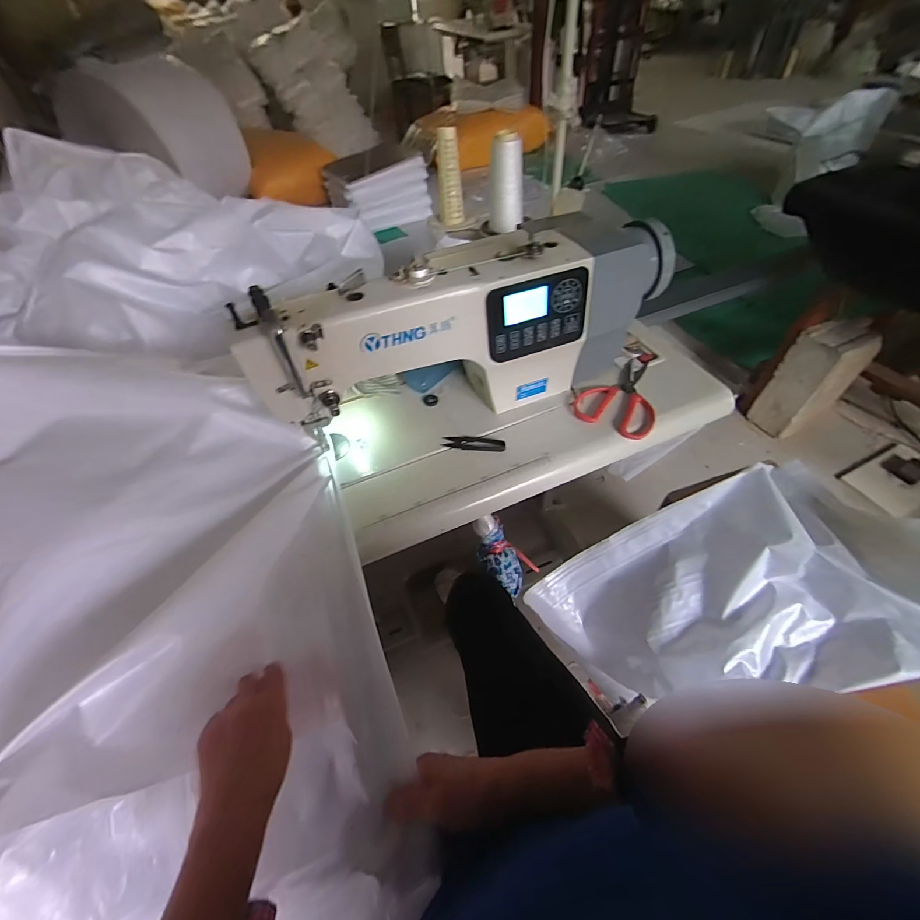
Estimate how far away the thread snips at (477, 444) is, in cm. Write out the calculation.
Edges: (442, 442), (506, 445)
True size ≈ 10.0 cm
Size in pixels = √((506 - 442)² + (445 - 442)²) = 64 px
Focal length ≈ 410 px
Depth = focal length · true size / size in pixels = 410 · 10.0 / 64 = 64.1 cm
